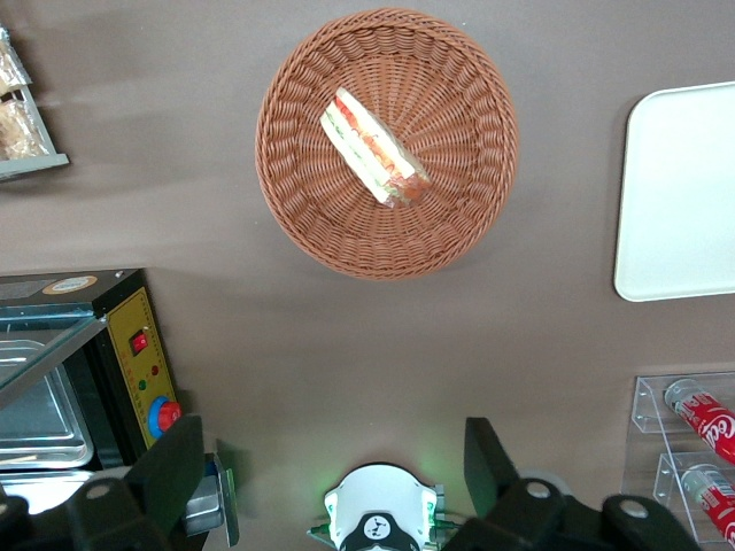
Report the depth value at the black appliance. about 0.572m
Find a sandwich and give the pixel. 373,149
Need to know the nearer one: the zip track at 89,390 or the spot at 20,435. zip track not visible
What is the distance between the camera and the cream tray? about 0.552m
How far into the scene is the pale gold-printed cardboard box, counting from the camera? no pale gold-printed cardboard box visible
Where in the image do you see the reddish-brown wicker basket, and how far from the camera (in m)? 301,201, 0.551m
